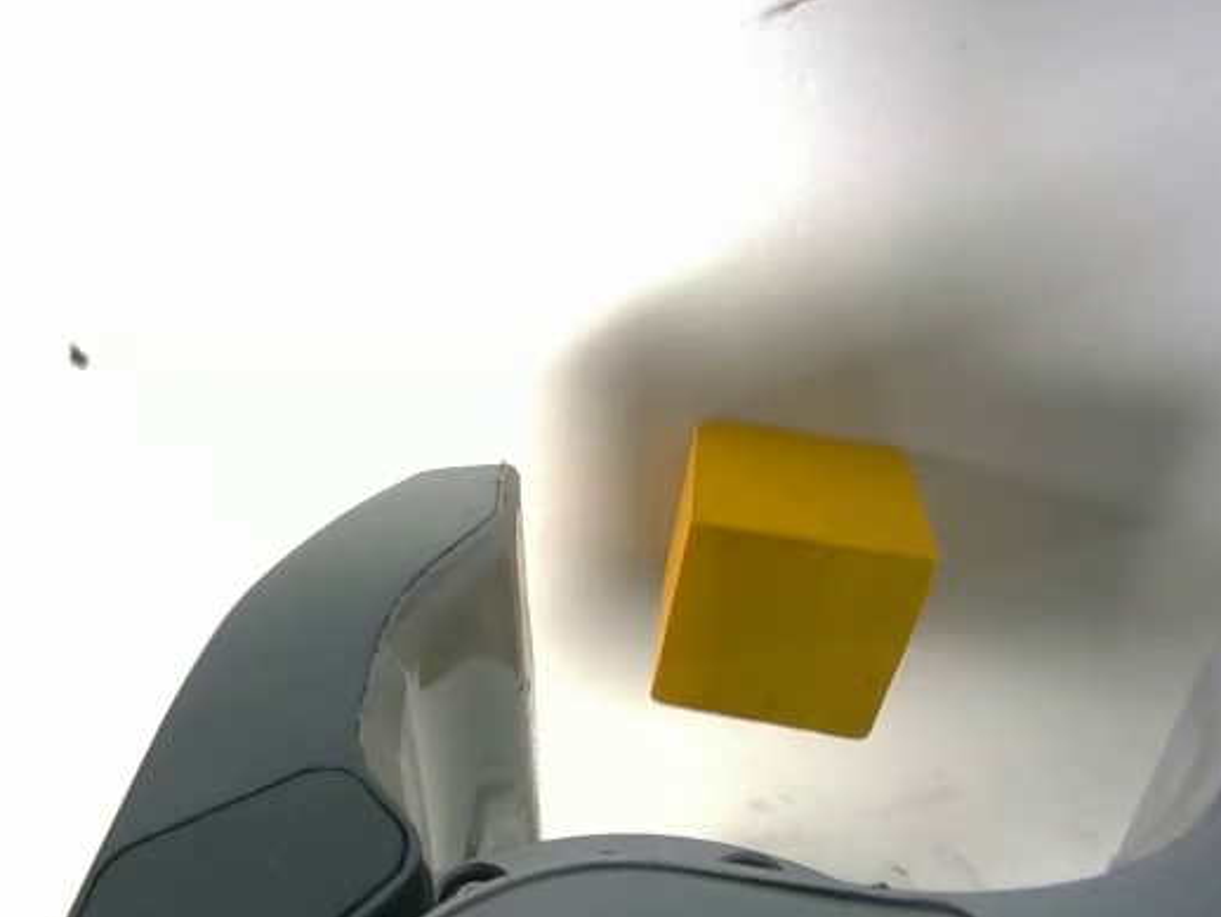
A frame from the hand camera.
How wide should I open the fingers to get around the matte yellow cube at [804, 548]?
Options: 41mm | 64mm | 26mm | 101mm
41mm
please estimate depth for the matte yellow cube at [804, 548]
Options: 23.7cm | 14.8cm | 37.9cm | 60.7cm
14.8cm
